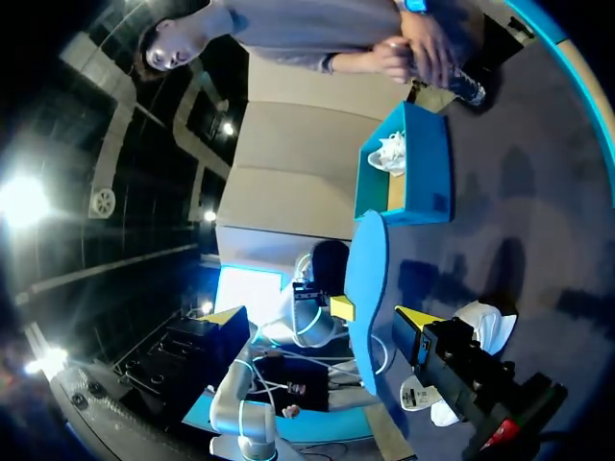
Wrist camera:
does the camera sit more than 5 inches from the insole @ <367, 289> yes
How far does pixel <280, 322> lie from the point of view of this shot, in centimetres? Depth: 45.7 centimetres.
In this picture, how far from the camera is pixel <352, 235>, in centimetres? The depth is 194.2 centimetres.
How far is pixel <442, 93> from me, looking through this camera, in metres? About 1.307 metres from the camera.
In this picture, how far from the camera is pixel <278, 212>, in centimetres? Approximately 188.1 centimetres.
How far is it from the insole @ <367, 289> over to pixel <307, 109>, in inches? I get 90.5 inches.
